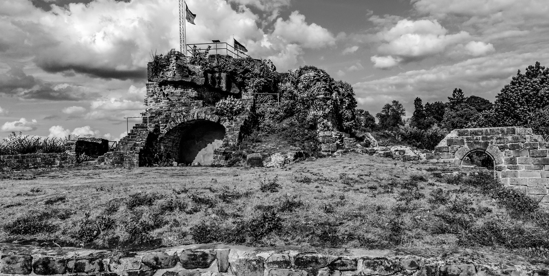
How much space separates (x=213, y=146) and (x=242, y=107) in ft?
7.83

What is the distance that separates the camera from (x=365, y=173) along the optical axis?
11.2 metres

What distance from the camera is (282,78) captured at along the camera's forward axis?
2501 centimetres

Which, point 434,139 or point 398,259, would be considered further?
point 434,139

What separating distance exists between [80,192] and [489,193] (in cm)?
872

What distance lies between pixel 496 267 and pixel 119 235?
487cm

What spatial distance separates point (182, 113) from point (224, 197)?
12.6 meters

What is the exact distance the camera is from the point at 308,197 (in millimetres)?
7971

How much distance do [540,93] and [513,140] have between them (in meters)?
18.1

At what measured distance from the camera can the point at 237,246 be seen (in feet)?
16.2

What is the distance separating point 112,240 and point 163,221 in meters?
0.77

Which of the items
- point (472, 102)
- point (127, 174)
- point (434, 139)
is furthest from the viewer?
point (472, 102)

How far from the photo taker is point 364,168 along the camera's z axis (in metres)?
12.3

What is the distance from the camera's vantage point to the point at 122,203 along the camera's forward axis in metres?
7.22

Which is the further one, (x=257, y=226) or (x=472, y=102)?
(x=472, y=102)

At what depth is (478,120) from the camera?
29.8 metres

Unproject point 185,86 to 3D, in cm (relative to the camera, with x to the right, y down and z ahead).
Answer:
(-448, -262, 2174)

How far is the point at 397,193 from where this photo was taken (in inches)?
346

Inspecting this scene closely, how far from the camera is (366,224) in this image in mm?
6618

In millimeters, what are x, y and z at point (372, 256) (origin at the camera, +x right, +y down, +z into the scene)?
(1050, 1269, 4503)

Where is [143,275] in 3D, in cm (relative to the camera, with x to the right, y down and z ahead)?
(-147, 156, 496)

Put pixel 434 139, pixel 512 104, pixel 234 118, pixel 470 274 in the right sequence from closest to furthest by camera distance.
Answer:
1. pixel 470 274
2. pixel 234 118
3. pixel 512 104
4. pixel 434 139

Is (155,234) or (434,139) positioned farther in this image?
(434,139)
